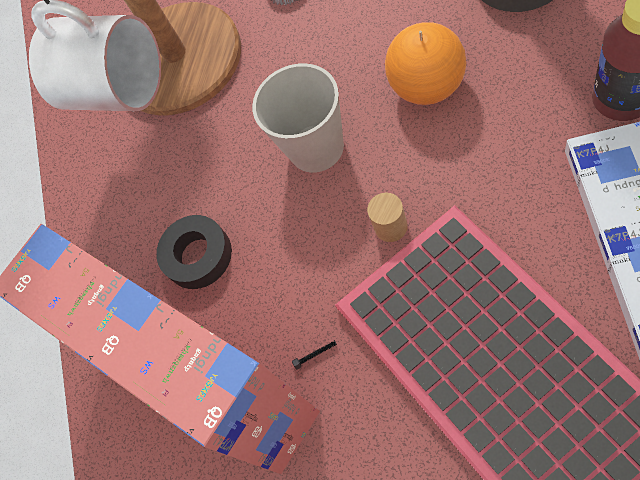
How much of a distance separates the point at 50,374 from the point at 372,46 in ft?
3.407

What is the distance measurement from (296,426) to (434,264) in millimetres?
166

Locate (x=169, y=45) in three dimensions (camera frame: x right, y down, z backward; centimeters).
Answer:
(-15.0, -19.3, -69.1)

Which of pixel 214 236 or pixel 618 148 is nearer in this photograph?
pixel 618 148

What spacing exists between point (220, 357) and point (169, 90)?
372 millimetres

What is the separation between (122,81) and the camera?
25.04 inches

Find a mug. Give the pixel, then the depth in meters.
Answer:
(83, 59), 0.560 meters

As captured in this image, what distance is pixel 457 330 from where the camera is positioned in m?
0.531

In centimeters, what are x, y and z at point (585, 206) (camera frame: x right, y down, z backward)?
(21.5, -2.7, -56.2)

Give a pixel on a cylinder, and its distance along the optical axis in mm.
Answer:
[387, 217], 562 mm

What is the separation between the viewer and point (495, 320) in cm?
53.0

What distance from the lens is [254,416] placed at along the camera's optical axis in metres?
0.437

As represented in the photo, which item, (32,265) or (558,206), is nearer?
(32,265)

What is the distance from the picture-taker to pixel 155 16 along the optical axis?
657mm

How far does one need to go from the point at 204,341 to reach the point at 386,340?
17.2 centimetres

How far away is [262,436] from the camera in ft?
1.525

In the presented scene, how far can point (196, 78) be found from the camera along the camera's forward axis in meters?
0.697

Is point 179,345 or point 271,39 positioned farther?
point 271,39

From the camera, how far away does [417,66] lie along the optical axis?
0.585 m
